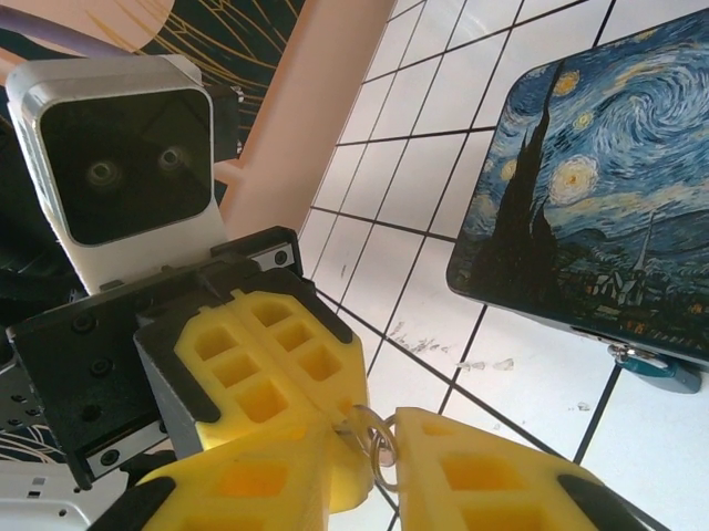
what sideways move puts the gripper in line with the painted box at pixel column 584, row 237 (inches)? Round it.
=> Just about 4 in to the right.
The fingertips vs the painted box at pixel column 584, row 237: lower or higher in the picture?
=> The fingertips are lower in the picture.
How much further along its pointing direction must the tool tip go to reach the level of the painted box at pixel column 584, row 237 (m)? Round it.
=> About 0.09 m.
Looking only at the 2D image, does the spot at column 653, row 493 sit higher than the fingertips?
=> No.
